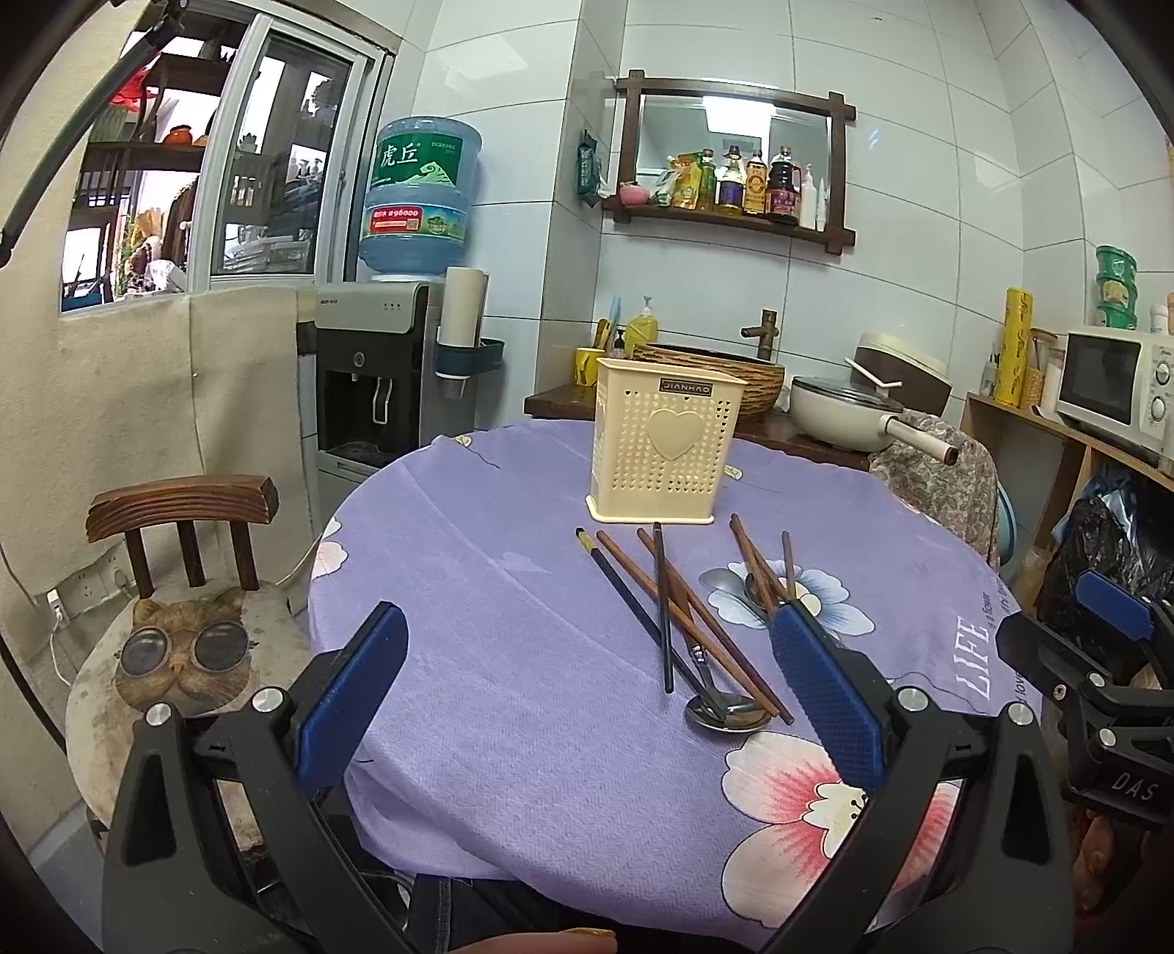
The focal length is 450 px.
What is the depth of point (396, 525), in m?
0.39
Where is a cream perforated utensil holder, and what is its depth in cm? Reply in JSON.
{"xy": [666, 422], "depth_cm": 41.9}
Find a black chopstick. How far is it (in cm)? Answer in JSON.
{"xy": [585, 538], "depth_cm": 40.4}
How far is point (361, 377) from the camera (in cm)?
93.5
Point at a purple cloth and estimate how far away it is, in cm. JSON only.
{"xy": [527, 746], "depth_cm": 19.3}
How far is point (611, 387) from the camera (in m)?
0.40
